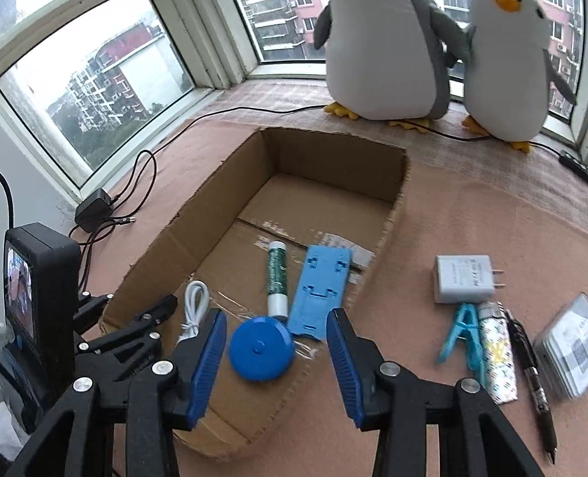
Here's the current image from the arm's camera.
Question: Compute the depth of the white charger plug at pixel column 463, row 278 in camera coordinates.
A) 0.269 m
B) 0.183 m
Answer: B)

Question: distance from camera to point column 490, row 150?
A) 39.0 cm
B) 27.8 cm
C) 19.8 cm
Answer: B)

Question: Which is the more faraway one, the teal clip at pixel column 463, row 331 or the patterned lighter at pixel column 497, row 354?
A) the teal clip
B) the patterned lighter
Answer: A)

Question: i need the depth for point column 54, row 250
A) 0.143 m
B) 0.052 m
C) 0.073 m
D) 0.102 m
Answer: D)

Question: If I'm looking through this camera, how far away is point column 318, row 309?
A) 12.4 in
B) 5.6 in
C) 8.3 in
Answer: C)

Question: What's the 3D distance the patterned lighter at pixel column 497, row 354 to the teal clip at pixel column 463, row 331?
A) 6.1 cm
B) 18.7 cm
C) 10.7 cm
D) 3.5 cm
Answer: D)

